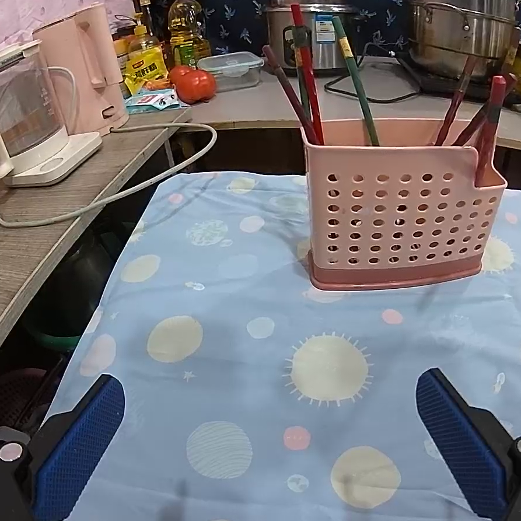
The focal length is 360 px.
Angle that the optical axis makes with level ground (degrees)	42
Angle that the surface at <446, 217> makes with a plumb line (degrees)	1
